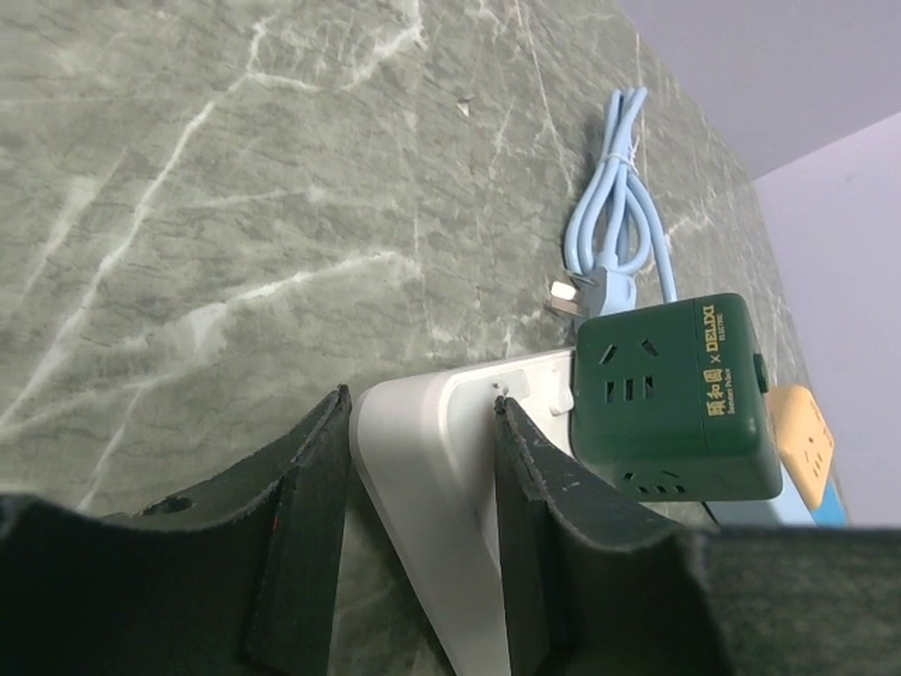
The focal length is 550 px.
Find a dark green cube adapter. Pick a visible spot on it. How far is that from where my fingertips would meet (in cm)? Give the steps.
Where the fingertips would meet: pixel (426, 407), depth ≈ 14.9 cm
Dark green cube adapter: pixel (670, 418), depth ≈ 16.6 cm
Ahead = object depth - fingertip depth = 16.6 - 14.9 = 1.7 cm
Right of the fingertips ≈ 7.3 cm
Down from the fingertips ≈ 0.6 cm
Straight-line distance = √(ahead² + right² + down²) = √(1.7² + 7.3² + 0.6²) = 7.5 cm
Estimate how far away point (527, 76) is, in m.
0.341
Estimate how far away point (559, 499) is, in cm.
8.0
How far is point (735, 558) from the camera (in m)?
0.031
